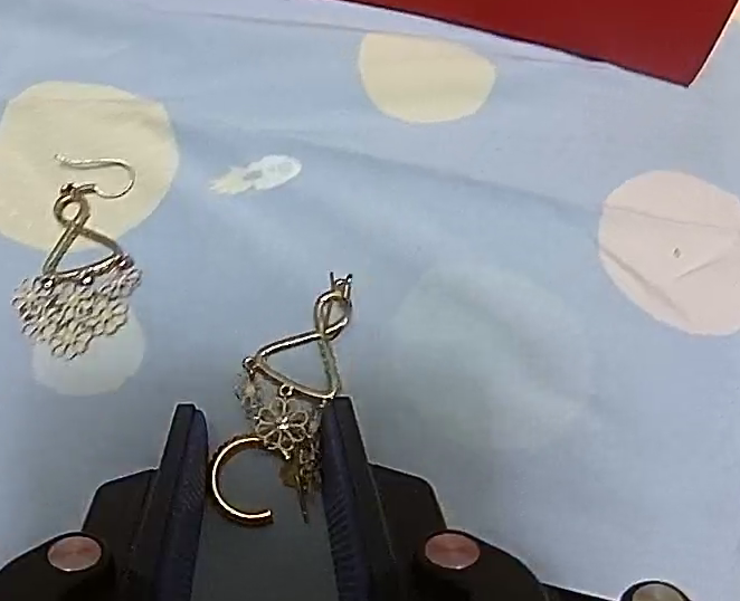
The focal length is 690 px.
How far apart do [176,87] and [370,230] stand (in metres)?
0.06

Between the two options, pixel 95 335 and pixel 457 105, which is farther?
pixel 457 105

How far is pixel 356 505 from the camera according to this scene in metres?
0.09

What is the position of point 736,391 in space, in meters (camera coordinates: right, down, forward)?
(0.082, 0.021, 0.137)

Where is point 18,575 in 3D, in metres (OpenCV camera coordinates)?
(-0.040, 0.034, 0.070)

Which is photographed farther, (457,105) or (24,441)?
(457,105)

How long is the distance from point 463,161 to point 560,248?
0.100ft

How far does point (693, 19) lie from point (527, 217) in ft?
0.24

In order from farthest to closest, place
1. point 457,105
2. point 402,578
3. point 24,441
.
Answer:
point 457,105 > point 24,441 > point 402,578

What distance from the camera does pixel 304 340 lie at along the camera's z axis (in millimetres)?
137

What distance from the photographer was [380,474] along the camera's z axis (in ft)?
0.33

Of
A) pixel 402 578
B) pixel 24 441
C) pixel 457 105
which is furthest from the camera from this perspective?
pixel 457 105

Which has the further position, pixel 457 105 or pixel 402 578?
pixel 457 105

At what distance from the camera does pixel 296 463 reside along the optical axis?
126 millimetres

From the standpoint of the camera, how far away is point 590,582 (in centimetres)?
11.9

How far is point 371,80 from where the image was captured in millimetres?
166

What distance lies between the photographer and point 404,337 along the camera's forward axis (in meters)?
0.14

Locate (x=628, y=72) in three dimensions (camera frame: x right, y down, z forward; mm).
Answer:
(74, -61, 175)

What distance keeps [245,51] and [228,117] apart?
2.3 centimetres

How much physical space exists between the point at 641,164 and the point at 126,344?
128 millimetres

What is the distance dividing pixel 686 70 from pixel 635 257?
0.06 meters

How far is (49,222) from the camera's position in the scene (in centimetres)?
14.4

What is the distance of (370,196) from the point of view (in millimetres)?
152
